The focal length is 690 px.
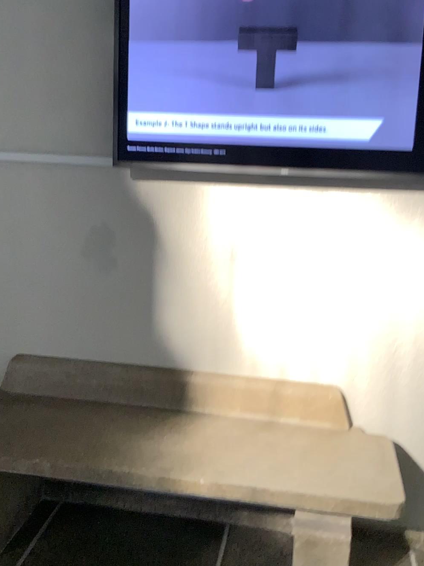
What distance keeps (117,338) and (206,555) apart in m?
0.87

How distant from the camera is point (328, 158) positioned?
2.34 meters

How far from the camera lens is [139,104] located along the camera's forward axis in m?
2.42

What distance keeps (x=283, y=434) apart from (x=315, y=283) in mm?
554

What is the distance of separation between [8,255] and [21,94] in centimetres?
63

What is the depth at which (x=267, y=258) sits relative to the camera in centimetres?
256

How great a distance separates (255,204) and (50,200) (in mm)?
795

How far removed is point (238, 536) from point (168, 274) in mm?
1026

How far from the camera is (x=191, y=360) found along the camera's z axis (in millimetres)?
2699

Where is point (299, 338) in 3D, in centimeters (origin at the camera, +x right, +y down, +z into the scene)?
(33, 21, 260)

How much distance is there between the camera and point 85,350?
2757 mm

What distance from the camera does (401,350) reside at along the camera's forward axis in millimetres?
2546

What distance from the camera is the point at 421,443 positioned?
2619mm

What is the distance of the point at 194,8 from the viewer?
2321 mm

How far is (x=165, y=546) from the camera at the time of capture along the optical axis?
2566mm

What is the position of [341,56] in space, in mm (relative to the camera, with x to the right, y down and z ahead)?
(431, -755, 2273)

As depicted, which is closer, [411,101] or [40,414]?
[411,101]

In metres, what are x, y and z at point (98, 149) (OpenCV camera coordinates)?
(-0.43, -0.50, 2.55)

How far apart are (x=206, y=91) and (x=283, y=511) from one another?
1419 millimetres
